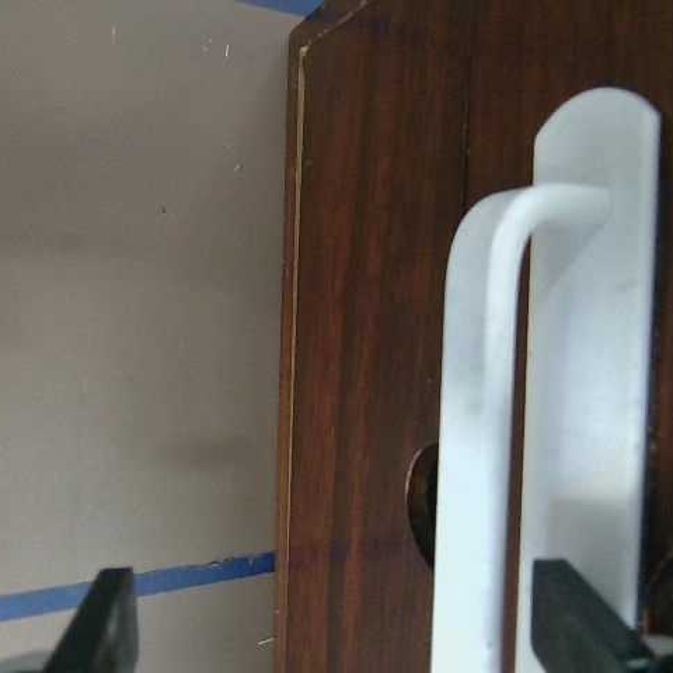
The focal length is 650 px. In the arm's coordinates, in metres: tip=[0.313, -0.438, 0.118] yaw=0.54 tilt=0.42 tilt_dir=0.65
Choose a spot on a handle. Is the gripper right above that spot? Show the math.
Handle: pixel (585, 216)
Where the gripper would land: (191, 465)
Offset right in the image: about 0.035 m
Offset up in the image: about 0.084 m
Image right, in the arm's axes = (cos(yaw), sin(yaw)) = (cos(0.54), sin(0.54)) = (0.858, 0.514)
Image up, in the arm's axes = (-sin(yaw), cos(yaw)) = (-0.514, 0.858)
Move = offset right * image right + offset up * image up = 0.035 * (0.858, 0.514) + 0.084 * (-0.514, 0.858) = (-0.013, 0.090) m
New position = tip + move = (0.313, -0.438) + (-0.013, 0.090) = (0.300, -0.348) m
Length of the move = sqrt((-0.013)^2 + 0.090^2) = 0.091 m
Lined up (within 0.02 m)? 0.091 >= 0.02, so no
